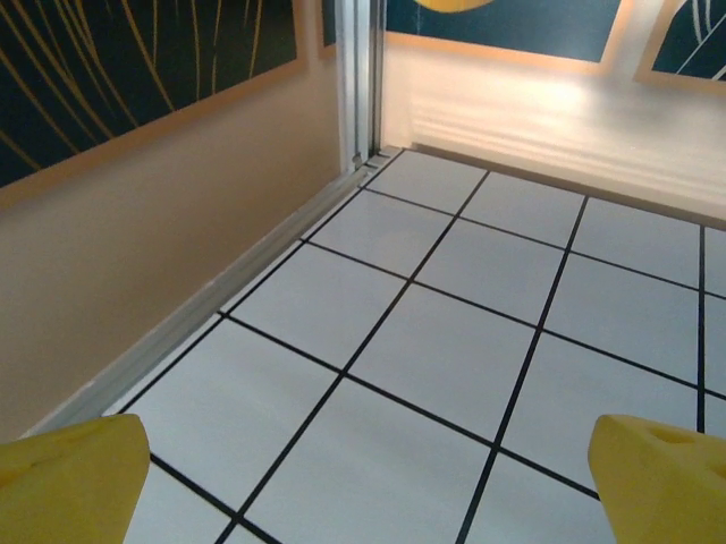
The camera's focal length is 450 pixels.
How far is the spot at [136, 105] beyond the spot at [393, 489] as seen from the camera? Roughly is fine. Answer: 7 centimeters
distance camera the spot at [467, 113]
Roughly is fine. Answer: 48 centimeters
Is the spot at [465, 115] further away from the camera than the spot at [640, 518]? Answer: Yes
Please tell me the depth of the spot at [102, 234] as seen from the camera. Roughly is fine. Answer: 30 centimeters
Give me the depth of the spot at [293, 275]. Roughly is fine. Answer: 36 centimeters
